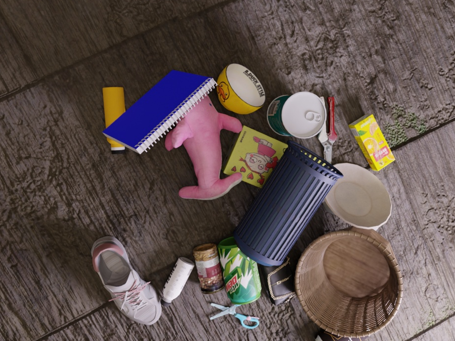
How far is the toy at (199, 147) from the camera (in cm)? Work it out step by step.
Edges: (207, 94), (207, 200)
Actual size ≈ 22.6 cm
Size in pixels = 200 − 94 = 106 px
Focal length ≈ 450 px
Depth = focal length × actual size ÷ size in pixels = 450 × 22.6 ÷ 106 = 95.9 cm
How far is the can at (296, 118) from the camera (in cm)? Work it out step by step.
Edges: (266, 115), (326, 115)
Actual size ≈ 13.5 cm
Size in pixels = 326 − 266 = 60 px
Depth = focal length × actual size ÷ size in pixels = 450 × 13.5 ÷ 60 = 101.2 cm
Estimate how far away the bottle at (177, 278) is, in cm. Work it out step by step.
Edges: (187, 258), (163, 306)
Actual size ≈ 12.5 cm
Size in pixels = √((187 − 163)² + (306 − 258)²) = 54 px
Depth = focal length × actual size ÷ size in pixels = 450 × 12.5 ÷ 54 = 104.2 cm
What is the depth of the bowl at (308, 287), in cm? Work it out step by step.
Edges: (306, 265), (306, 312)
Actual size ≈ 11.8 cm
Size in pixels = 312 − 265 = 47 px
Depth = focal length × actual size ÷ size in pixels = 450 × 11.8 ÷ 47 = 113.0 cm
